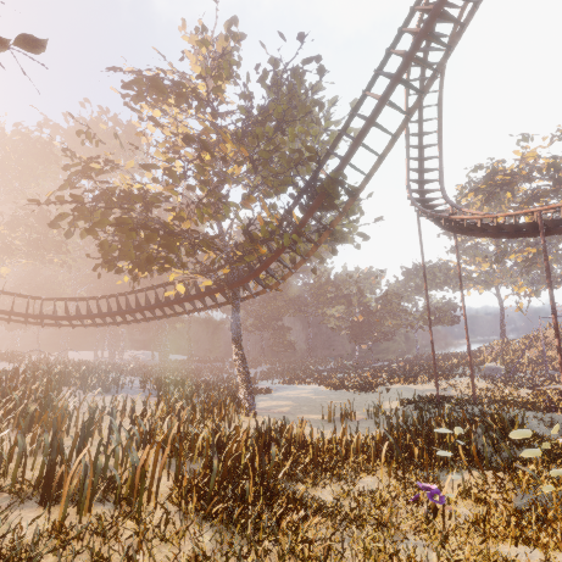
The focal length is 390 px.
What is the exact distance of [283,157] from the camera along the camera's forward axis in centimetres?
2009

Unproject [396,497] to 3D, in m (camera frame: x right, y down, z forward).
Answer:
(2.90, 5.47, 9.61)

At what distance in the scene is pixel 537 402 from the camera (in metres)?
21.6

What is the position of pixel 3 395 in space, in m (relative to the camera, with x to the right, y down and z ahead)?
(-8.51, 3.52, 11.46)

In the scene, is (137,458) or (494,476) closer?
(137,458)

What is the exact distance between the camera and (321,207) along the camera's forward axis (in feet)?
59.5

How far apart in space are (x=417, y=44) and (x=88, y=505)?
57.9 ft

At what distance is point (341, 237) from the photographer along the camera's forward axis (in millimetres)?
21324

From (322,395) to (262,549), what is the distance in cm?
2521

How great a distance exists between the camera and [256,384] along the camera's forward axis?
41324 mm

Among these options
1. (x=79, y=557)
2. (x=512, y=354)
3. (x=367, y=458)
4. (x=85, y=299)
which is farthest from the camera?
(x=512, y=354)

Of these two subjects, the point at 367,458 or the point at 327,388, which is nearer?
the point at 367,458

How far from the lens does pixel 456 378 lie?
3546cm

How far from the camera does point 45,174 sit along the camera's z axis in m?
45.4

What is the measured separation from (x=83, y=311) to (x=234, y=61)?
2917 inches

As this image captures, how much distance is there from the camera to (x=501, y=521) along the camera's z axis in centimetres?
837

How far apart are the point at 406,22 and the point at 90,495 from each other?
19.1 meters

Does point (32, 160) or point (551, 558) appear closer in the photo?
point (551, 558)

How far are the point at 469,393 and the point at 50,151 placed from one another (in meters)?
47.6

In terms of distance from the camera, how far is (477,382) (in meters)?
32.8

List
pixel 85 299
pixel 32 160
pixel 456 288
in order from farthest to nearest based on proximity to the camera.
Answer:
pixel 456 288, pixel 32 160, pixel 85 299

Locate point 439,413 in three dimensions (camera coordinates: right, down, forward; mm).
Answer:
(7001, 5942, 17254)

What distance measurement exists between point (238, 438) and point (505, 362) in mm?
49468
